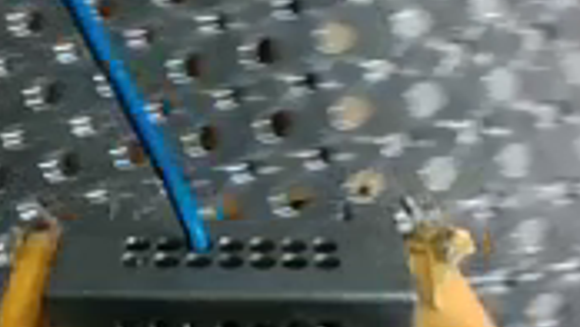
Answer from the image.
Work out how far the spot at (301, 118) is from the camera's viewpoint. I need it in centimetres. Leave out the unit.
26.6

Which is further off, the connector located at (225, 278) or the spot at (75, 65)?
spot at (75, 65)

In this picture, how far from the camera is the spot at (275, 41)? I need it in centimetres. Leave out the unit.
26.5

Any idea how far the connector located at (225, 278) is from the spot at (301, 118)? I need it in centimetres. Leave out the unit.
15.2

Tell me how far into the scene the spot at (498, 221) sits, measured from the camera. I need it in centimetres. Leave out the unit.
26.5

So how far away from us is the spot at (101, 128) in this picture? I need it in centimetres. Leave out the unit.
26.9

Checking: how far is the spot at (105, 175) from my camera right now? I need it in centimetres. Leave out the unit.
26.9

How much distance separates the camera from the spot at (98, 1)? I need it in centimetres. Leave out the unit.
26.7

